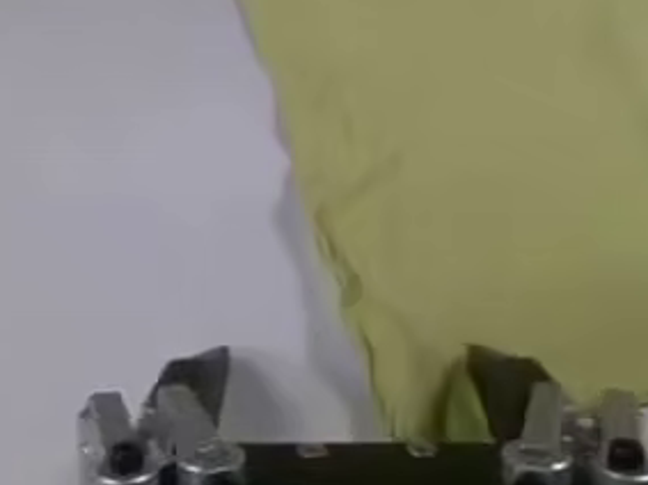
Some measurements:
From the lens, the hem at (422, 419) is about 9.7 inches away.
The camera's distance to pixel (367, 204) comes out to 12.0 inches.
Pixel (111, 44) sits deeper in the scene than pixel (209, 225), by 5.2 inches.
The depth offset of pixel (571, 76) relative to pixel (385, 147) is 2.3 inches.
